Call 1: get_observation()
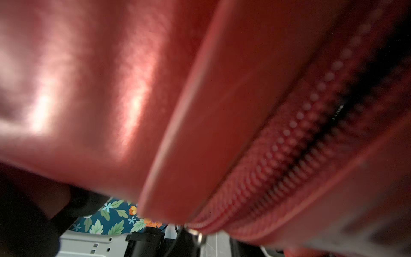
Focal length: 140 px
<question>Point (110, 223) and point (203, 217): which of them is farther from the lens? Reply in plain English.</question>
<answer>Point (110, 223) is further away.</answer>
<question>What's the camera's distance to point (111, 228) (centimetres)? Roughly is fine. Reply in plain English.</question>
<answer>It's roughly 60cm from the lens.</answer>
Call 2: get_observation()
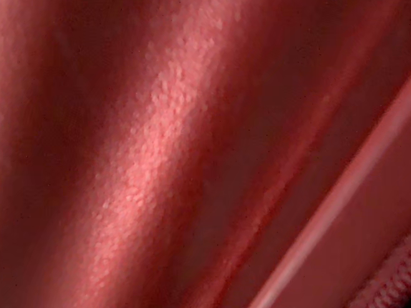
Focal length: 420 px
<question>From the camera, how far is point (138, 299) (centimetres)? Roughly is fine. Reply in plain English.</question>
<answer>Maybe 7cm.</answer>
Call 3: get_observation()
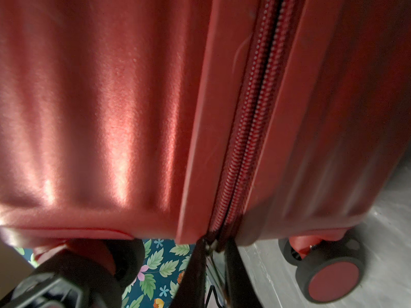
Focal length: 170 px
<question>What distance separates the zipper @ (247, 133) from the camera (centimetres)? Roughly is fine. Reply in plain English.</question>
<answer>The camera is 7cm from the zipper @ (247, 133).</answer>
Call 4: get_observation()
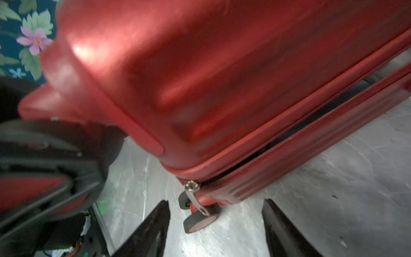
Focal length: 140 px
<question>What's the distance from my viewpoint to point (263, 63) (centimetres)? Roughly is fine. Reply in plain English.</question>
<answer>7cm from the camera.</answer>
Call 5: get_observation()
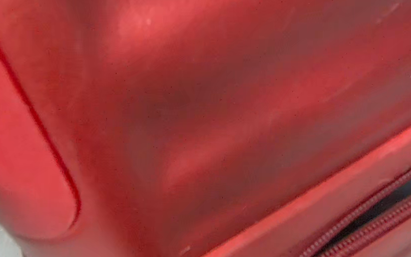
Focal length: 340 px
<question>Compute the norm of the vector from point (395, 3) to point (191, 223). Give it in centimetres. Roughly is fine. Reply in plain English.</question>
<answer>Looks like 6cm.</answer>
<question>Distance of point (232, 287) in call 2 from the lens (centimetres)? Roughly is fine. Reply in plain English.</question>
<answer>It's roughly 7cm from the lens.</answer>
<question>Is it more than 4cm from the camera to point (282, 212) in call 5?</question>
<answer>Yes</answer>
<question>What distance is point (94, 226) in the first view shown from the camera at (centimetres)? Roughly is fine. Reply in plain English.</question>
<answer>Depth: 58cm.</answer>
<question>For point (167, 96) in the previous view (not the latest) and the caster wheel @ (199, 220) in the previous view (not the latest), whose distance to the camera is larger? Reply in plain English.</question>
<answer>The caster wheel @ (199, 220) in the previous view (not the latest) is further.</answer>
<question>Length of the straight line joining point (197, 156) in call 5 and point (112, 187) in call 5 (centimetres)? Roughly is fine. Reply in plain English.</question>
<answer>Somewhere around 2cm.</answer>
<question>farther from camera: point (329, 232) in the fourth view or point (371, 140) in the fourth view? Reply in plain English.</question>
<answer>Looks like point (371, 140) in the fourth view.</answer>
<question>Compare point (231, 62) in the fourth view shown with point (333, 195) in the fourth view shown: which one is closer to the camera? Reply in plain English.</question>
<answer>Closer: point (231, 62) in the fourth view shown</answer>
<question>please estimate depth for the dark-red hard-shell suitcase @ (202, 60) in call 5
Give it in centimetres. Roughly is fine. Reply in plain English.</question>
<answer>It's 6cm away.</answer>
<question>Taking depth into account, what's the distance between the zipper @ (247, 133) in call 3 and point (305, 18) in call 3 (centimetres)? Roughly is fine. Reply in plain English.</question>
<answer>Around 4cm.</answer>
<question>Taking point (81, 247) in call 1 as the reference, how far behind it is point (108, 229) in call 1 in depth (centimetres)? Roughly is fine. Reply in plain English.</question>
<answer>Depth difference is 28cm.</answer>
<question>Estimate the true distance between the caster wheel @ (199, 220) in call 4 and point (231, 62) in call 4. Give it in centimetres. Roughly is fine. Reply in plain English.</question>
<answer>It comes to 20cm.</answer>
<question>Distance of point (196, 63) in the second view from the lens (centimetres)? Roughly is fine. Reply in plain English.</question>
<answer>Estimated at 6cm.</answer>
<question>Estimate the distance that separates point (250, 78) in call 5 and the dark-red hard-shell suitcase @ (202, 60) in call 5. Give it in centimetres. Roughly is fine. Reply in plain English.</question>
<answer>About 1cm apart.</answer>
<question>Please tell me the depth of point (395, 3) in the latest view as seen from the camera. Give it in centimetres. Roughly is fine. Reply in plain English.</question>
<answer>Depth: 8cm.</answer>
